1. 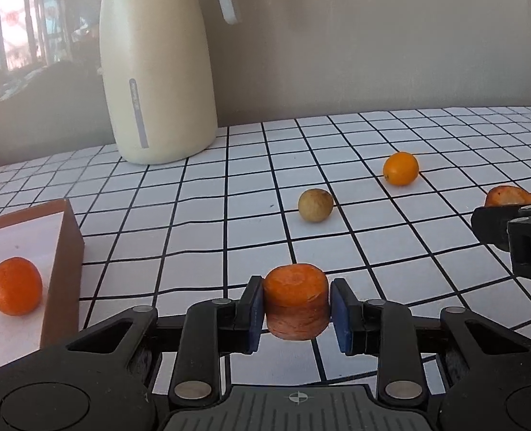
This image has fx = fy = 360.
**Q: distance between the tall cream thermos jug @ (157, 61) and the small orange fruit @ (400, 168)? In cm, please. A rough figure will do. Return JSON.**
{"value_cm": 27}

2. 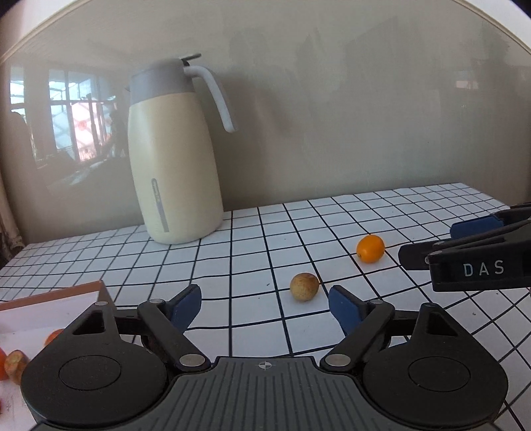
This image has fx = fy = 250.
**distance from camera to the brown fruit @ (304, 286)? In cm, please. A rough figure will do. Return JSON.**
{"value_cm": 22}

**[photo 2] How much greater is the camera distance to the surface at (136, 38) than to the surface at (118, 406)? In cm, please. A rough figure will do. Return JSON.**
{"value_cm": 29}

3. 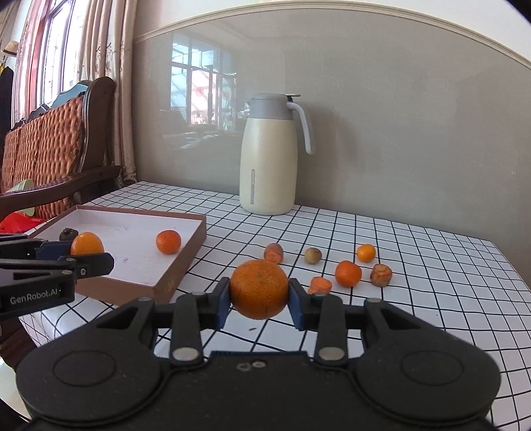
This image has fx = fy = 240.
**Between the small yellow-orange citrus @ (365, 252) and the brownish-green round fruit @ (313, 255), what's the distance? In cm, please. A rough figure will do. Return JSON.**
{"value_cm": 9}

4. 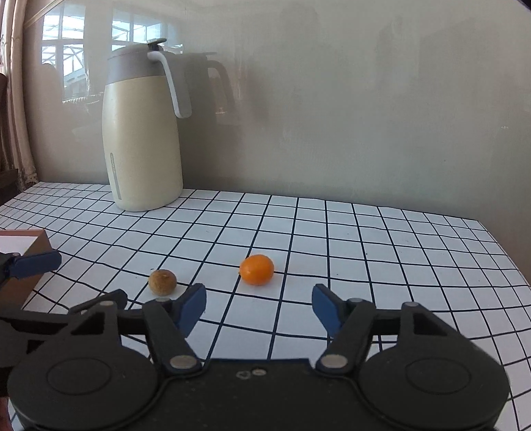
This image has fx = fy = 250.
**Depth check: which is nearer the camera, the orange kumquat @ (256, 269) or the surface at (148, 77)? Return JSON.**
{"value": "orange kumquat @ (256, 269)"}

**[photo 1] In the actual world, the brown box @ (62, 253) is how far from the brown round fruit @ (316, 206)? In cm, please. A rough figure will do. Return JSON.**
{"value_cm": 18}

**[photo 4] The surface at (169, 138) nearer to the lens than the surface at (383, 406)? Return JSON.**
{"value": false}

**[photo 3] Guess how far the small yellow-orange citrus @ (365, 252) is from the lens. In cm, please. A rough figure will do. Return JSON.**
{"value_cm": 38}

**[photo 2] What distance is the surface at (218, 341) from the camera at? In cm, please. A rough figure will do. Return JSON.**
{"value_cm": 19}

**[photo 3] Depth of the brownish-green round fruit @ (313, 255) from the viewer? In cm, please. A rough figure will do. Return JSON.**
{"value_cm": 38}

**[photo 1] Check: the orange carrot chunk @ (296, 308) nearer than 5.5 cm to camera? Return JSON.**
{"value": false}

